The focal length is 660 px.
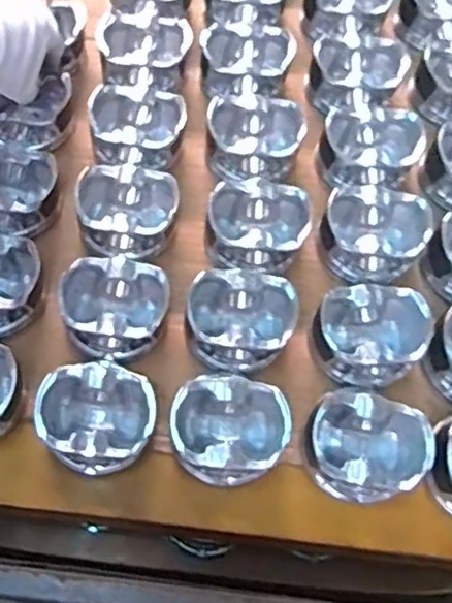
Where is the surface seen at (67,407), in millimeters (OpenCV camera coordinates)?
(-118, 78, 484)

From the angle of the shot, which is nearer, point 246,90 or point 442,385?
point 442,385

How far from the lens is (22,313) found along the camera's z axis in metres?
0.50

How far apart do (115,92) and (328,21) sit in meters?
0.22

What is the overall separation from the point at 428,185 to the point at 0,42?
38.1 cm

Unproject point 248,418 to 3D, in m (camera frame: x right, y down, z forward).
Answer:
(0.015, 0.086, 0.498)

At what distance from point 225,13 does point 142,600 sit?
52.3cm

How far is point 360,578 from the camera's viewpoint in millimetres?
595

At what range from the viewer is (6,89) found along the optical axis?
1.644 ft

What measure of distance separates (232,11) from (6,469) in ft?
1.50

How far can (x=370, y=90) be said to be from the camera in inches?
23.66

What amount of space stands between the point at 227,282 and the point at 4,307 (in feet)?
0.55

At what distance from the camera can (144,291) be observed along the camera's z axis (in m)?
0.53

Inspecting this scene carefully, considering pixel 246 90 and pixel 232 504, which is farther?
pixel 246 90

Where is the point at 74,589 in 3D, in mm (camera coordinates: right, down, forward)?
(-101, 191, 440)

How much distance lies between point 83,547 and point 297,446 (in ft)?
0.69

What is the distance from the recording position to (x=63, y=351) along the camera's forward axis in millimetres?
528

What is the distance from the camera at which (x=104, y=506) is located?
0.48 meters

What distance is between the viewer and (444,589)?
0.61 meters

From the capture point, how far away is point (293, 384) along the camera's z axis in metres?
0.53

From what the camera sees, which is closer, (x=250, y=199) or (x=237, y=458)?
(x=237, y=458)

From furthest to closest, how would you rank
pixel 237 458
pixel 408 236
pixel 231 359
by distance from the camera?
pixel 408 236 > pixel 231 359 > pixel 237 458

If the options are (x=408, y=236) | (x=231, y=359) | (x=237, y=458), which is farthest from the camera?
(x=408, y=236)
